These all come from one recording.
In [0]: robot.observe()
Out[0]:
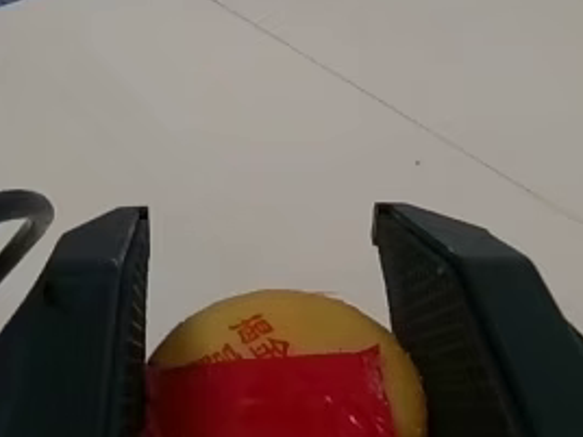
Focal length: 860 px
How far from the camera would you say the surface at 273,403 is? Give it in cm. 7.9
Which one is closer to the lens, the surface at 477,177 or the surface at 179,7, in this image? surface at 477,177
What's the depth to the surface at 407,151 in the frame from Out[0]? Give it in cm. 39.4
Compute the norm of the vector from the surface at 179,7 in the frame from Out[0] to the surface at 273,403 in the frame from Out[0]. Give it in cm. 50.1
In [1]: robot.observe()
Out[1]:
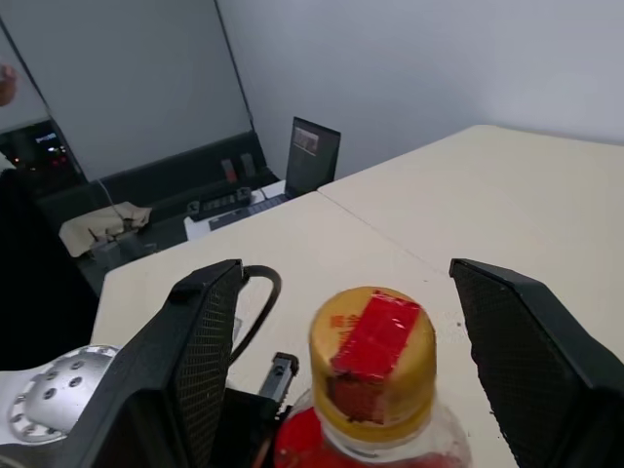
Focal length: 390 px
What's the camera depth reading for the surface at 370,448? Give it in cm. 9.3
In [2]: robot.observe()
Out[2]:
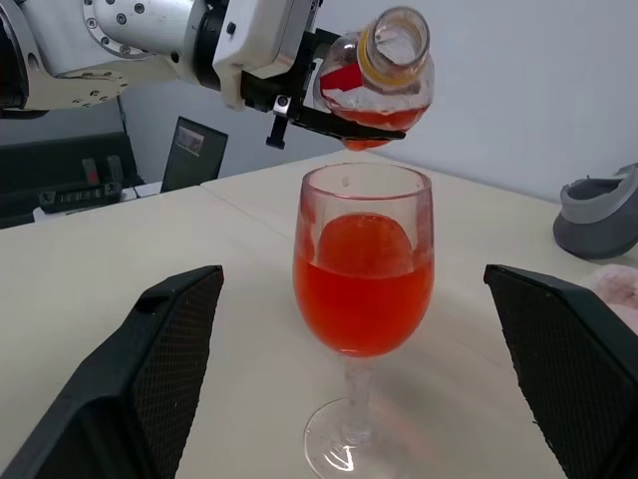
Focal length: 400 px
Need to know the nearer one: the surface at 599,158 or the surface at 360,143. surface at 360,143
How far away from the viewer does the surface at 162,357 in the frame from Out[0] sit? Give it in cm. 8.4
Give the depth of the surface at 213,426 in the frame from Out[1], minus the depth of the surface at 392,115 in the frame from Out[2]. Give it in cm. -14.3
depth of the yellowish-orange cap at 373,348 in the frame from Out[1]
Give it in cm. 8.8
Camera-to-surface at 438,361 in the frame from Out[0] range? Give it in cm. 8.2
